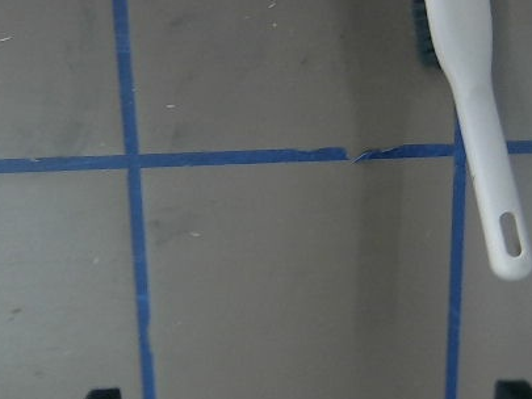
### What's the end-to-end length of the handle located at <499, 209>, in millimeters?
close to 120 mm

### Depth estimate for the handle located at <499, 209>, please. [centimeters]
Looks like 36.9 cm.

